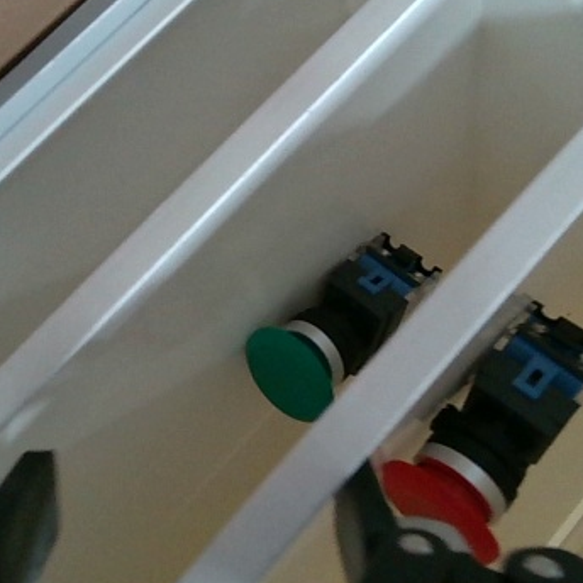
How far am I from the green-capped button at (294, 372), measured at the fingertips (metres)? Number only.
0.07
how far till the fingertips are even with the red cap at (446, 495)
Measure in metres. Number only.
0.03
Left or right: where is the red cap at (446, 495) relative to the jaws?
right
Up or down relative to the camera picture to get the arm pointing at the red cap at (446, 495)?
down
